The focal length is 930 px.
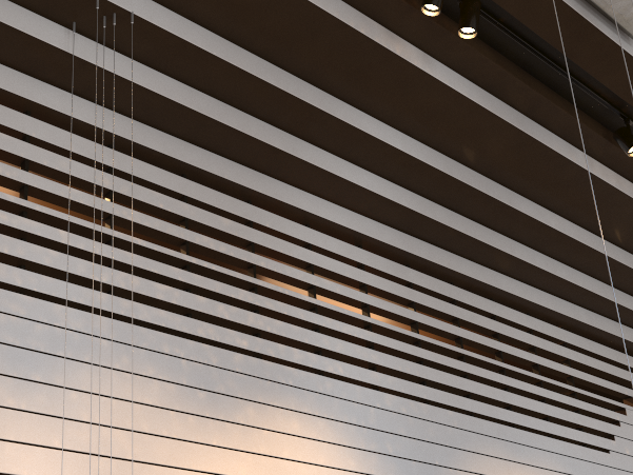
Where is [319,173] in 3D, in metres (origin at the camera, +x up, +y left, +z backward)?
(0.47, -0.02, -7.07)

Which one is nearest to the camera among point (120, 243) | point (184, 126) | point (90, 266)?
point (90, 266)

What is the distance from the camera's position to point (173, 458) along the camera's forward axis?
539 cm

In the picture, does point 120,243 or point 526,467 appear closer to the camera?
point 120,243

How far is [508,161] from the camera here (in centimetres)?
781

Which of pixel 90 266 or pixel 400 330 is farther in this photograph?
pixel 400 330

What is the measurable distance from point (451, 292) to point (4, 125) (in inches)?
167

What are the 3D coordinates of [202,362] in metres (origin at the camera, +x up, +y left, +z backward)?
(-0.80, 0.73, -5.87)

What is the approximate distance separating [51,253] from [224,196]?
1680 millimetres

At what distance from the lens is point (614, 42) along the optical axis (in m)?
6.91

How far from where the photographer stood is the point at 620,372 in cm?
1006

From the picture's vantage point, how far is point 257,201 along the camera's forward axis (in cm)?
700

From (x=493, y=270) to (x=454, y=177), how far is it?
146 cm

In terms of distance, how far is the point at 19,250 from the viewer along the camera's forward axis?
525cm

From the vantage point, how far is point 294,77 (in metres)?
6.60

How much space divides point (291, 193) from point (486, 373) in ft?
8.17

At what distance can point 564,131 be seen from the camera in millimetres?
7813

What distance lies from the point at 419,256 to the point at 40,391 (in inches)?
153

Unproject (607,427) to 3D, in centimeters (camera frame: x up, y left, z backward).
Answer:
(-191, -294, -933)

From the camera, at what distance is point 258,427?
5983 millimetres

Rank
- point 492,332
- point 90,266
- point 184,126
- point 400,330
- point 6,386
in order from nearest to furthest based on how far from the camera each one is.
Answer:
point 6,386 < point 90,266 < point 184,126 < point 400,330 < point 492,332

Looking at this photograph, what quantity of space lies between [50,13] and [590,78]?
4092mm
